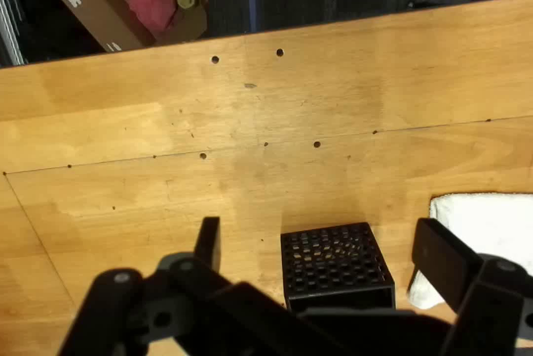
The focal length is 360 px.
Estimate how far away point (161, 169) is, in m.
0.534
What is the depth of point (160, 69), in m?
0.467
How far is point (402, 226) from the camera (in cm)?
55.5
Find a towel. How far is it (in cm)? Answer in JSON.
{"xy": [501, 232], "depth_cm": 54.6}
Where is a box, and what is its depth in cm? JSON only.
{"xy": [335, 260], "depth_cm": 49.6}
